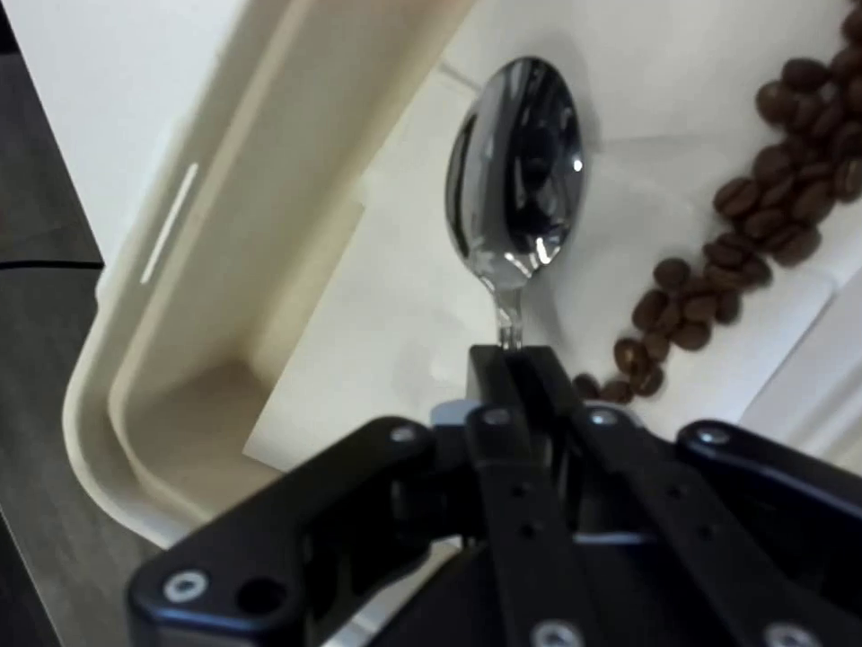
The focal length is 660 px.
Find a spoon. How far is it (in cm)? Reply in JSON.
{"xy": [514, 171], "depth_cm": 15.9}
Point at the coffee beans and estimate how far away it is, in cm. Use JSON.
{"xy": [789, 183], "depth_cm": 16.5}
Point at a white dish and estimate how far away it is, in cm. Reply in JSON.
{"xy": [260, 207], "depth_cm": 17.7}
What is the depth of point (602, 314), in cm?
18.4
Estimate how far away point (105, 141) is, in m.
0.216
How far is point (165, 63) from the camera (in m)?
0.204
